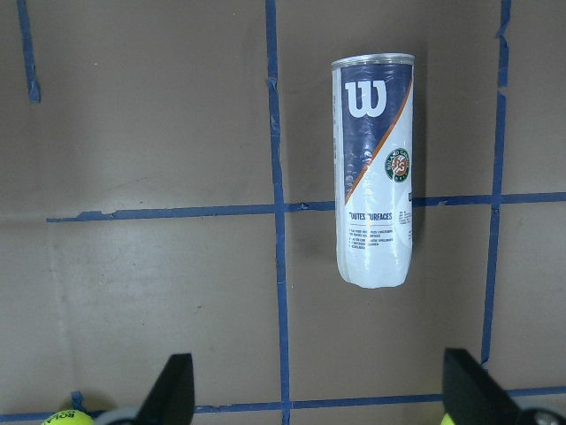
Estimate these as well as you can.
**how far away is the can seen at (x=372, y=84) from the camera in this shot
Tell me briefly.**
Seen from the camera, the can seen at (x=372, y=84) lies at a depth of 35.2 cm.

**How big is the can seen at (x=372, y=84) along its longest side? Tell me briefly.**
The maximum extent of the can seen at (x=372, y=84) is roughly 20.9 cm.

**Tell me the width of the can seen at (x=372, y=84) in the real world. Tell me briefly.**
In reality, the can seen at (x=372, y=84) is 6.9 cm wide.

